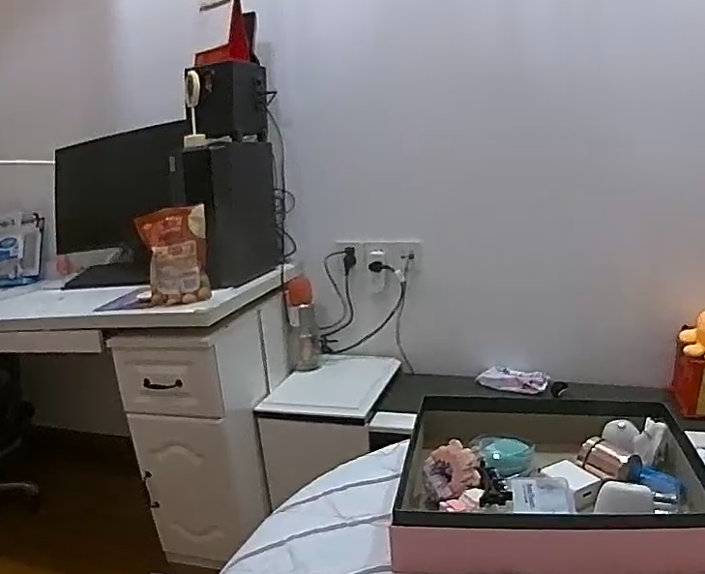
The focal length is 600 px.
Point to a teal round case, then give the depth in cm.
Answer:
[507,454], 55.7 cm

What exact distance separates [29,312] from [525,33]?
5.075 ft

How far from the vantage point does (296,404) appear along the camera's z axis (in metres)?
1.494

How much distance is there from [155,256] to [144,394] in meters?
0.335

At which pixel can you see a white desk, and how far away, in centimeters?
(178, 370), 134.3 centimeters

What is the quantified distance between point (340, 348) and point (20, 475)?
4.617 ft

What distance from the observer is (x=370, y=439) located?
1.430 meters

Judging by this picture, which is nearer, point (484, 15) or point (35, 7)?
point (484, 15)

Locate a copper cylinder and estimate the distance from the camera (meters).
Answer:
(605, 457), 0.517 meters

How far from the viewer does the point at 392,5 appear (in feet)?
5.130

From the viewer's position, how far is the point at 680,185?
4.681 ft

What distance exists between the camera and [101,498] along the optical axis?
1.849 meters

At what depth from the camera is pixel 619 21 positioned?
1391 millimetres

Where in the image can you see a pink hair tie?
(451, 464)

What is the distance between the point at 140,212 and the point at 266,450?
0.805m

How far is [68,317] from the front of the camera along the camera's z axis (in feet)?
4.622

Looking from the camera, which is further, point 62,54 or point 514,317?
point 62,54

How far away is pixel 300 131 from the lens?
5.604 ft

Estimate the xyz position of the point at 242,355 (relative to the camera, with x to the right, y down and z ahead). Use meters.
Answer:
(-0.272, 0.162, 1.445)

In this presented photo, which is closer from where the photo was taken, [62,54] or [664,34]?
[664,34]

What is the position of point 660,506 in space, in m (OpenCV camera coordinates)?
(0.283, 0.195, 0.466)
